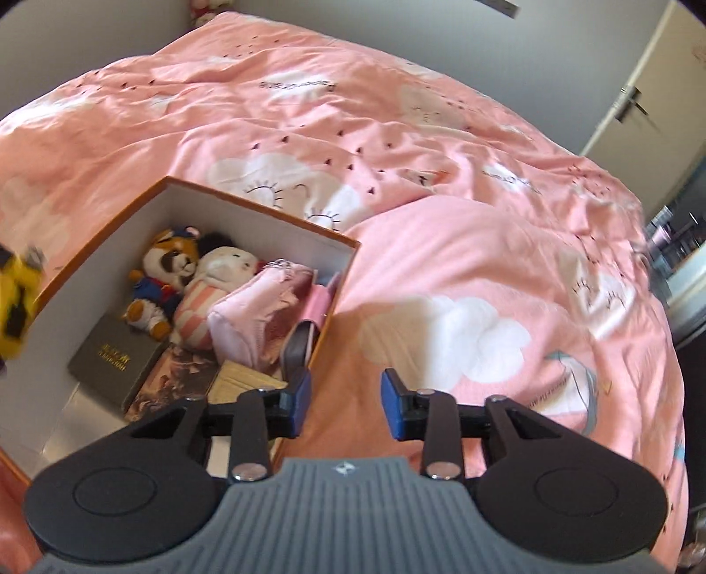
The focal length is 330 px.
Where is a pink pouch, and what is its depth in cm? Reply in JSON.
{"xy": [251, 323], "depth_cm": 24.3}
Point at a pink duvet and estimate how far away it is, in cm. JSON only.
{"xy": [498, 273], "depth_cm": 35.0}
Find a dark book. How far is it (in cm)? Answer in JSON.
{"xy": [116, 357], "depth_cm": 23.8}
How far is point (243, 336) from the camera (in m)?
0.238
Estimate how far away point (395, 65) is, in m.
0.843
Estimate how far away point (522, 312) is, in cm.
30.1
